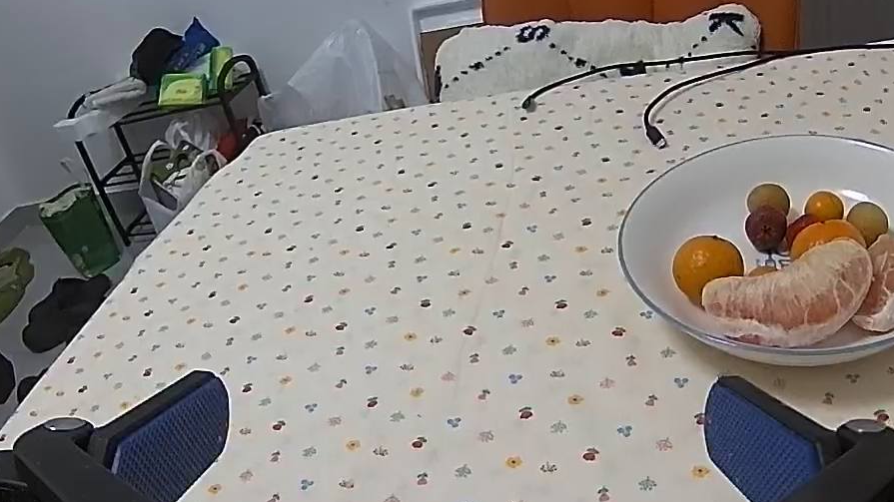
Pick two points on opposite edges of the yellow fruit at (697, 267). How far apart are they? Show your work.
Physical size ~ 3.7 cm
Edges: (675, 282), (734, 245)
Size in the image = sqrt((734 - 675)**2 + (282 - 245)**2) = 70 px
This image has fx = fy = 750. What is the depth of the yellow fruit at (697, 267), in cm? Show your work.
Distance from the camera = focal length * physical size / size in the image = 750 * 3.7 / 70 = 39.6 cm
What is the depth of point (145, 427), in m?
0.100
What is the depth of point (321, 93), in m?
1.836
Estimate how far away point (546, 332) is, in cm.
41.6
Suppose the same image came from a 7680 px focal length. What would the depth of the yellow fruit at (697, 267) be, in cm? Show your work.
Distance from the camera = focal length * physical size / size in the image = 7680 * 3.7 / 70 = 405.9 cm
